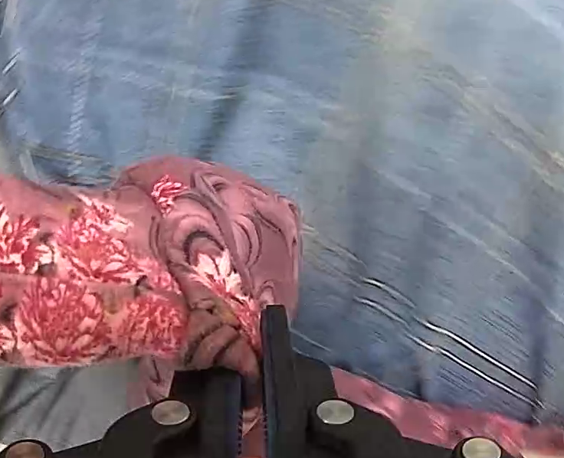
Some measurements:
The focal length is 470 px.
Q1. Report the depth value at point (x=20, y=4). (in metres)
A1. approx. 0.262 m

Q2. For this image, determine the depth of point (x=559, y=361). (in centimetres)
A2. approx. 32.1 cm

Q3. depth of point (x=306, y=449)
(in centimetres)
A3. approx. 7.5 cm

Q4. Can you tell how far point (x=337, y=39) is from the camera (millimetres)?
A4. approx. 268 mm

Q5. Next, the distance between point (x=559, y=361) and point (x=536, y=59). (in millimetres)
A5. approx. 232 mm

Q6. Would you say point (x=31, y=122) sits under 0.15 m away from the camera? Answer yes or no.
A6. no

